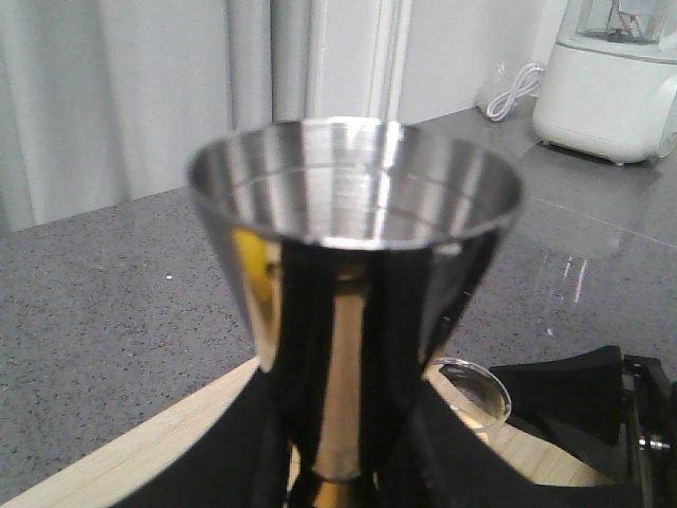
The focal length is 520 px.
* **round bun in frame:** Nope.
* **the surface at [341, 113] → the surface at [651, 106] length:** 17.5 inches.
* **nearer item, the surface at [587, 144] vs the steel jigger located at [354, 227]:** The steel jigger located at [354, 227].
